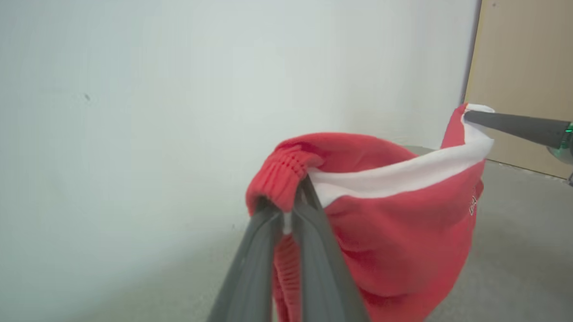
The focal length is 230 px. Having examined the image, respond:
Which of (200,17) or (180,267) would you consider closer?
(200,17)

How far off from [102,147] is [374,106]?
28.07 inches

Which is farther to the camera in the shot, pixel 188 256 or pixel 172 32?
pixel 188 256

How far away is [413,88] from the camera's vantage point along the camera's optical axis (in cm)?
87.1

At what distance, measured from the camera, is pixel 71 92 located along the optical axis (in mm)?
326

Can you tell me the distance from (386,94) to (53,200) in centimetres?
86.2

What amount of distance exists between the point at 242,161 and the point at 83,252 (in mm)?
318

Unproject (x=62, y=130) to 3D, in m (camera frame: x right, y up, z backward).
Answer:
(-0.322, 0.045, -0.327)

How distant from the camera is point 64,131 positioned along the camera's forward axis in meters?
0.329

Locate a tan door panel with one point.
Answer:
(534, 57)

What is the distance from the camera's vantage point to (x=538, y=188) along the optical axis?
0.468 metres

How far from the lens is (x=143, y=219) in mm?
418

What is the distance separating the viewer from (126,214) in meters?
0.399

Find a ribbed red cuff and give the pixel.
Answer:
(280, 174)

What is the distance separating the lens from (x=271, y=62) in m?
0.506

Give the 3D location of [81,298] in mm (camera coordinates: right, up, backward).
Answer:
(-352, -236, -379)

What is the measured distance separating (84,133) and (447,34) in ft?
4.000

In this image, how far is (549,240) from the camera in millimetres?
334

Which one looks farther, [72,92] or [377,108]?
[377,108]
